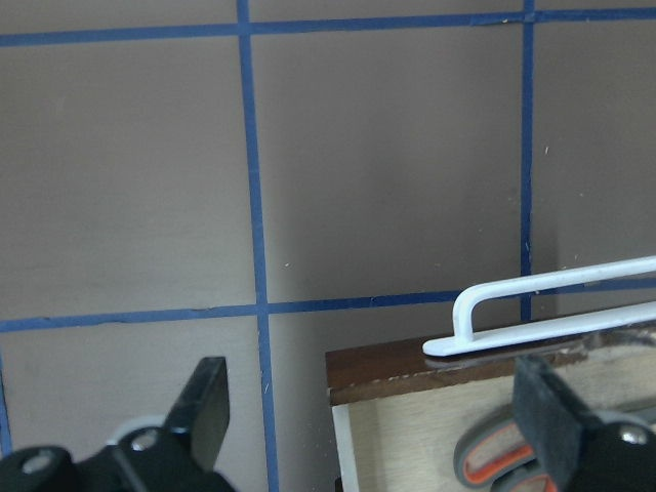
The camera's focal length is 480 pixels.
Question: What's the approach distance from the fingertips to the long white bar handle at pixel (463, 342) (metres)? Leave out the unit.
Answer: 0.111

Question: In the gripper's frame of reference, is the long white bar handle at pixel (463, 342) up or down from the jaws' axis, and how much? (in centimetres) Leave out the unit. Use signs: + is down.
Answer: 4.1

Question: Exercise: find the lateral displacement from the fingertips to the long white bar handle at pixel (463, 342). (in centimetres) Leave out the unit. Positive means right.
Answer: 5.9

